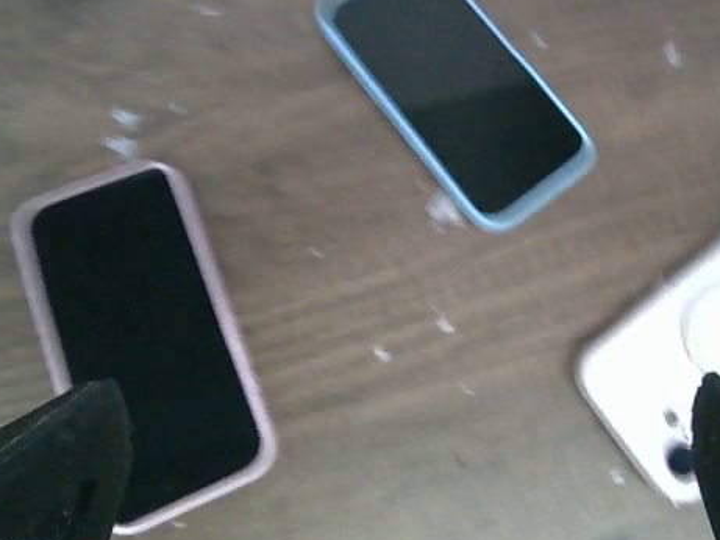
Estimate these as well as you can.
Question: Is the fingertip distance to the pink-cased phone @ <30, 209> shorter than 10 centimeters? Yes or no?
Answer: no

